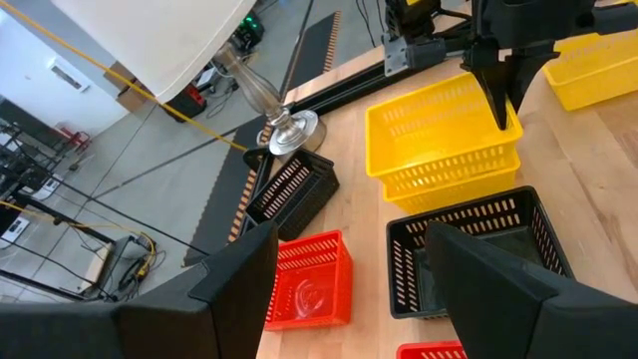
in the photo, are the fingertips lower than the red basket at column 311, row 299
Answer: No.
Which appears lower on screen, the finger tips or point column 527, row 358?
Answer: Point column 527, row 358 is lower in the image.
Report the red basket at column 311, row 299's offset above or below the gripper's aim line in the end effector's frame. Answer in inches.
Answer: The gripper's vertical error to the red basket at column 311, row 299, expressed in its own frame, is 9.6 in down.
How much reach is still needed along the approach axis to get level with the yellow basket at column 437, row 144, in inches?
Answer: Around 13.5 in forward.
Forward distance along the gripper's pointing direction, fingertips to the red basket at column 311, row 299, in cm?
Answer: It's 26.1 cm.
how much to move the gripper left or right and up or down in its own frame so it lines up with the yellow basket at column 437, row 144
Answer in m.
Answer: You'd move 0.149 m to the right and 0.047 m down.
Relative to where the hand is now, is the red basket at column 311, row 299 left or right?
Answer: I'd say left.
